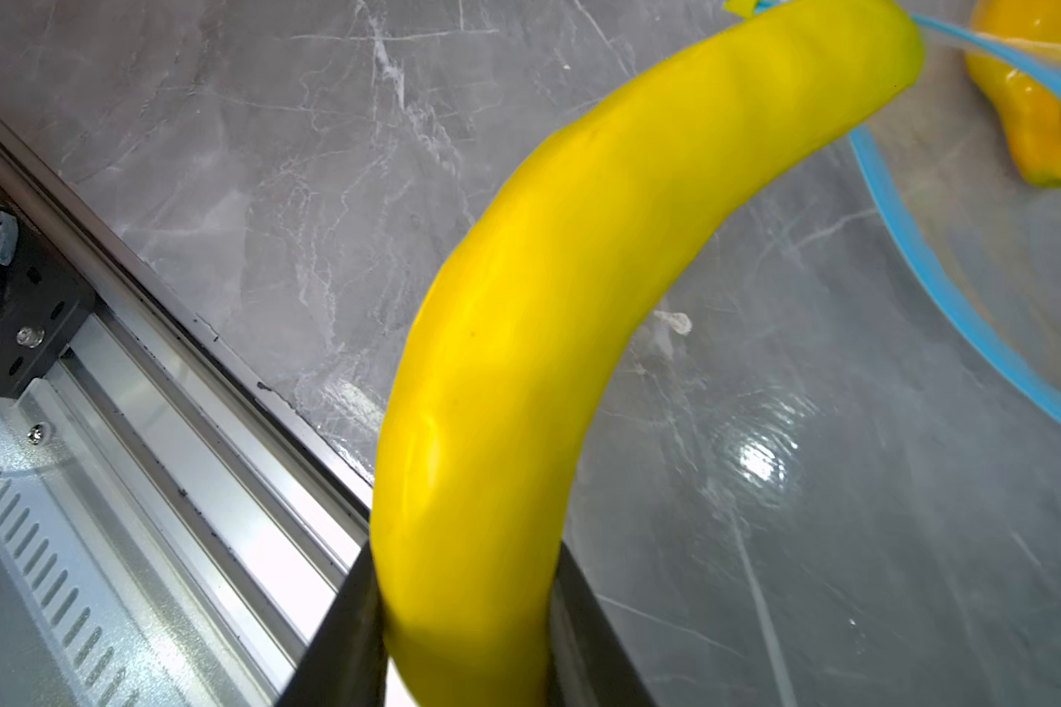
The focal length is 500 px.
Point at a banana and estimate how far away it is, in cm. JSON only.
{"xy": [518, 270], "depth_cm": 7.8}
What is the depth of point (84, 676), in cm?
21.8
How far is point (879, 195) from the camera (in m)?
0.190
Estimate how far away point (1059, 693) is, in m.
0.138
